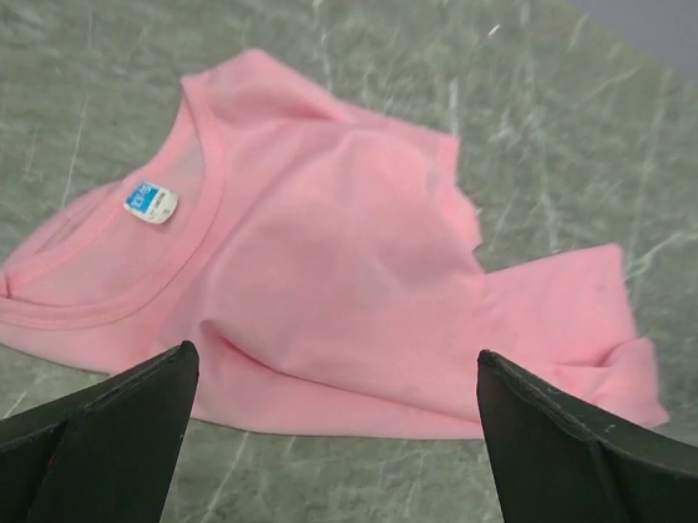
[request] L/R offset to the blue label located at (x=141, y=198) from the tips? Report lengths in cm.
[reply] 13.4 centimetres left.
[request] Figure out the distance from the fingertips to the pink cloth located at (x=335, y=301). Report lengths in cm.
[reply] About 20.2 centimetres.
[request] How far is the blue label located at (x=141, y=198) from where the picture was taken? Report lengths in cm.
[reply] About 31.4 centimetres.
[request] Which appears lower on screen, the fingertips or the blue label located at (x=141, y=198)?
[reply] The fingertips.
